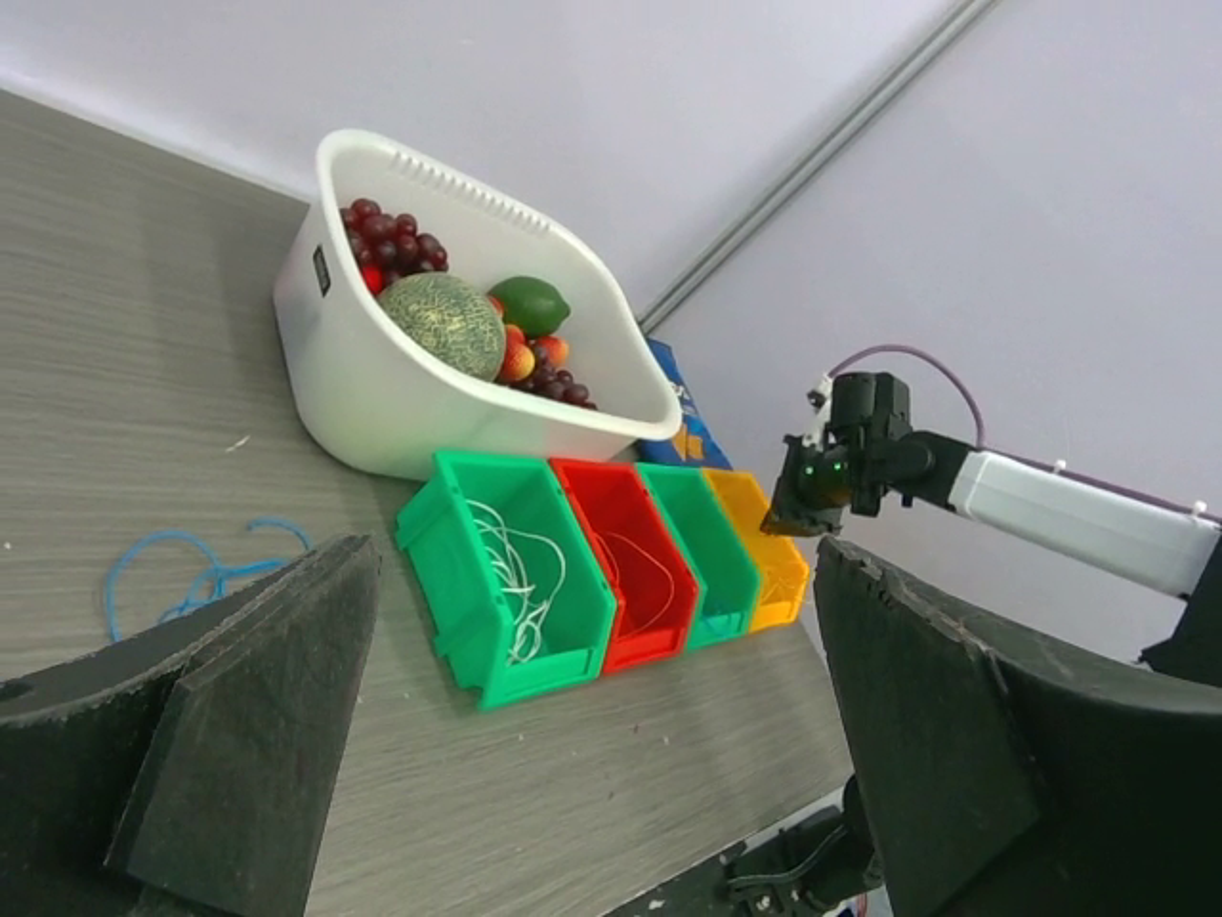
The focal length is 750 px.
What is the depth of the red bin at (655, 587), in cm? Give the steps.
Actual size ~ 17.9 cm
Opposite edges: (611, 464), (658, 659)
Size in pixels = sqrt((658 - 611)**2 + (659 - 464)**2) = 201 px
Depth = focal length * actual size / size in pixels = 750 * 17.9 / 201 = 66.8 cm
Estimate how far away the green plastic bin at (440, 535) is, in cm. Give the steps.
Actual size ~ 18.4 cm
Opposite edges: (464, 454), (548, 690)
Size in pixels = sqrt((548 - 464)**2 + (690 - 454)**2) = 251 px
Depth = focal length * actual size / size in pixels = 750 * 18.4 / 251 = 55.0 cm
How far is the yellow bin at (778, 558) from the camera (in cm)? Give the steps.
Actual size ~ 18.3 cm
Opposite edges: (742, 472), (786, 624)
Size in pixels = sqrt((786 - 742)**2 + (624 - 472)**2) = 158 px
Depth = focal length * actual size / size in pixels = 750 * 18.3 / 158 = 86.9 cm
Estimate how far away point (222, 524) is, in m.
0.48
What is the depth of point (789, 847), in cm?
64.7
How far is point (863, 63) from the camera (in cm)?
96.5
